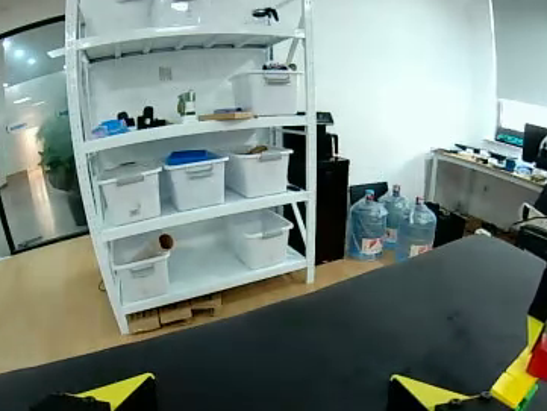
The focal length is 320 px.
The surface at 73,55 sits 40.4 inches from the camera.
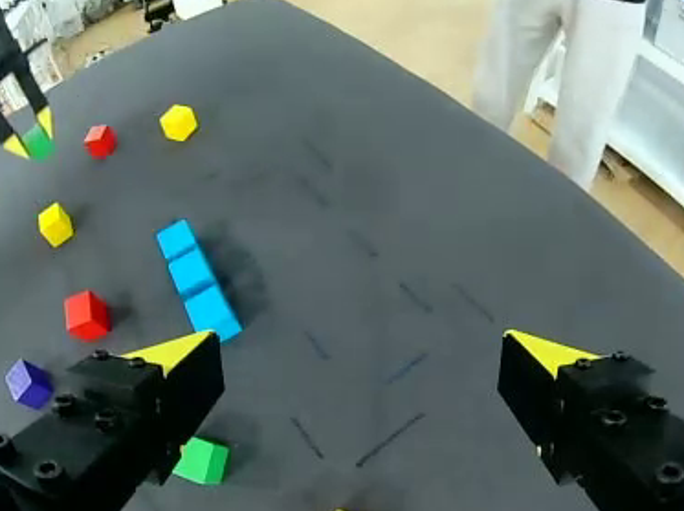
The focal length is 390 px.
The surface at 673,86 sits 43.0 inches from the camera.
